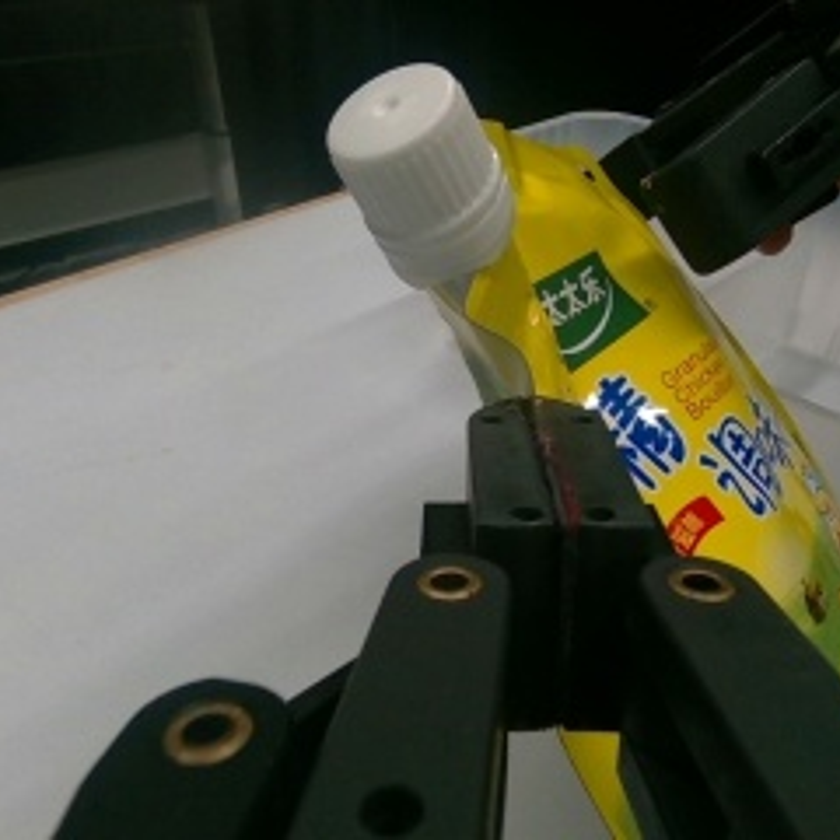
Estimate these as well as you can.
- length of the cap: 3.7 centimetres
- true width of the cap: 2.4 centimetres
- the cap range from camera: 12.0 centimetres
